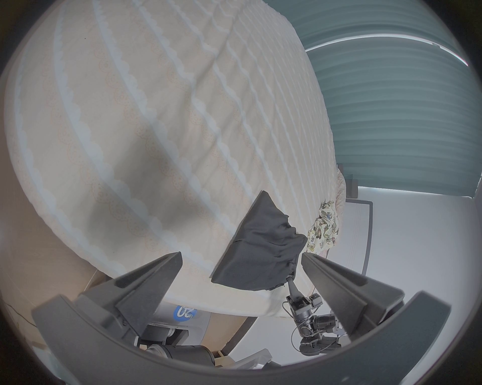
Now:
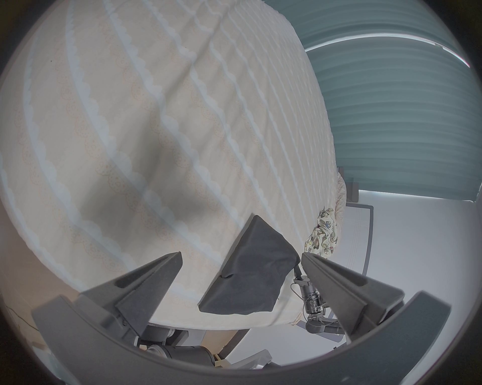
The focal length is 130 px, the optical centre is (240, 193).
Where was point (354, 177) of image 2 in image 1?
[353, 174]
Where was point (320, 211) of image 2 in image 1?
[321, 203]
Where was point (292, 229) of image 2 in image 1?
[297, 215]
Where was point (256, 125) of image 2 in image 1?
[266, 115]
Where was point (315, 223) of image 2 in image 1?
[317, 214]
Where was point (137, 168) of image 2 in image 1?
[172, 138]
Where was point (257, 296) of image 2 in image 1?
[268, 276]
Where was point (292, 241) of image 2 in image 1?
[297, 226]
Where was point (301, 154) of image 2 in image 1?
[303, 146]
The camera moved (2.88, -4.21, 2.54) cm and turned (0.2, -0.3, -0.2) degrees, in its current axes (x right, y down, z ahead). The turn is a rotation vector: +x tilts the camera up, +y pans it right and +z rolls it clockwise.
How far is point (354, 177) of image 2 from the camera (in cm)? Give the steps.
In image 1: (353, 174)
Lens distortion: too large to triangulate
Estimated depth ≈ 144.1 cm
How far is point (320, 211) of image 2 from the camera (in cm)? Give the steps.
In image 1: (321, 203)
Lens distortion: too large to triangulate
Estimated depth ≈ 70.1 cm
